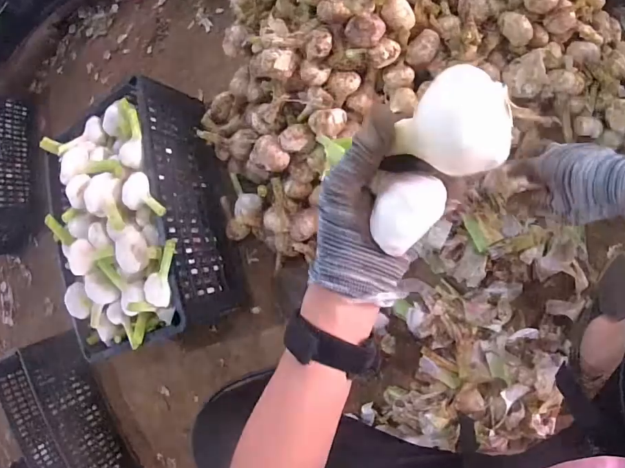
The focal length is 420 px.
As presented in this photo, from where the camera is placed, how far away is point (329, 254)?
0.28 meters

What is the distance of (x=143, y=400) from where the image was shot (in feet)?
3.16

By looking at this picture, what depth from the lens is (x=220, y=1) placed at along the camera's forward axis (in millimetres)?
882

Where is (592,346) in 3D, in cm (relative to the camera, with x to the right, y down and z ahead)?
(44.2, 18.2, 55.4)

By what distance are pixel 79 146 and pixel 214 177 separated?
29.2 cm

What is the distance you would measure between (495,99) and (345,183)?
0.10 metres

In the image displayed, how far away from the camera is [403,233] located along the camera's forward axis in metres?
0.26

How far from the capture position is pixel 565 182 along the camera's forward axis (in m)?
0.29

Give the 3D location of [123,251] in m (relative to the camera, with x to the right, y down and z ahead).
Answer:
(-0.309, 0.022, 0.631)

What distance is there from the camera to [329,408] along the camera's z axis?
0.939 feet

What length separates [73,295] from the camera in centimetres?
71.3

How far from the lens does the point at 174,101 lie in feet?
2.54

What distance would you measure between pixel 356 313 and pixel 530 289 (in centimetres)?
50.5

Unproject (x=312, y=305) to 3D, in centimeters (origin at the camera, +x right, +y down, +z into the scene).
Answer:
(-0.1, 4.9, 29.1)

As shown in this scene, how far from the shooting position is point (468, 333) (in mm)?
666
